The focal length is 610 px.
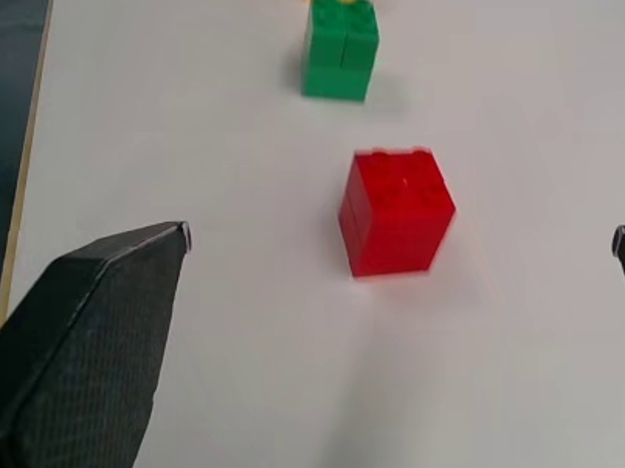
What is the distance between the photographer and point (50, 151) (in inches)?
9.54

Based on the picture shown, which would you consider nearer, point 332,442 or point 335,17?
point 332,442

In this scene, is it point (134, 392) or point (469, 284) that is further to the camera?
point (469, 284)

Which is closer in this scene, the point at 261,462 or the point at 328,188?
the point at 261,462

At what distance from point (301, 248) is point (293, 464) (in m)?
0.077

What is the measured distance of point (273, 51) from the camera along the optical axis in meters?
0.297

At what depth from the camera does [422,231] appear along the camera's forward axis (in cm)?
20.2

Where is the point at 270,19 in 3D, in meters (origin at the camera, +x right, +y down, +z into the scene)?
(-0.021, -0.111, 0.314)

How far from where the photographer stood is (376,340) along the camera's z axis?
0.204 meters

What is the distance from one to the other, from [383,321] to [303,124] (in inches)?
3.95

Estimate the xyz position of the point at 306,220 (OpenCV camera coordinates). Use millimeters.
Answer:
(-2, -5, 233)

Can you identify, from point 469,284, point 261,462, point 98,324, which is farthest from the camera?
point 469,284

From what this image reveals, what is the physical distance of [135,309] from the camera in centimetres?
8.1

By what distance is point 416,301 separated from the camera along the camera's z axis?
0.215 metres

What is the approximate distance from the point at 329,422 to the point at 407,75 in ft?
0.599

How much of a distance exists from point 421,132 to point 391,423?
0.450 ft

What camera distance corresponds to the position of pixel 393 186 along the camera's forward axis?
0.201m

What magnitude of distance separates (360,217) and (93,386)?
14.7 cm

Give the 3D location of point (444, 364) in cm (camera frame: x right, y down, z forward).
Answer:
(4.4, 4.3, 20.0)

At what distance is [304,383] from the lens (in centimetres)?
19.2

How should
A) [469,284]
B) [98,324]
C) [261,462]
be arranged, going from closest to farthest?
[98,324] < [261,462] < [469,284]

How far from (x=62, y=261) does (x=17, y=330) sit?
1.4 cm

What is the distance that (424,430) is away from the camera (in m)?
0.186
